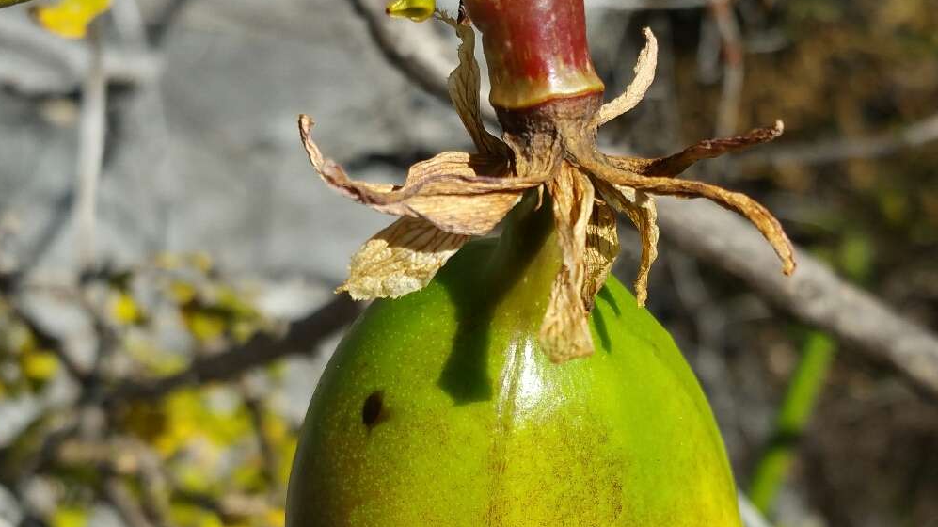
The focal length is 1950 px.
Please report the distance between the lens and the withered petal at (430,188). (in centimetres) Round it. About 26 cm.
The hanging fruit at (534,437) to the withered petal at (430,188), how far? (in centimetres) Round it. About 4 cm.
What's the distance from my viewpoint to the hanging fruit at (534,437)? (in centimetres) Round it. About 26 cm.
